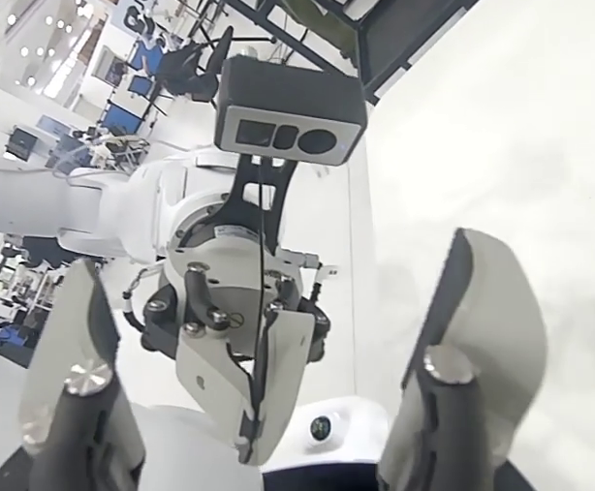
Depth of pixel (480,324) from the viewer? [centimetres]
9 centimetres, roughly.
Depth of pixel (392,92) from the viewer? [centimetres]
59 centimetres, roughly.
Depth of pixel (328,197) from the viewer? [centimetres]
204 centimetres, roughly.
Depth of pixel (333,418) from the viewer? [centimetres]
86 centimetres, roughly.
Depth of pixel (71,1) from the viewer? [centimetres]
543 centimetres, roughly.
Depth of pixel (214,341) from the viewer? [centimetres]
21 centimetres, roughly.
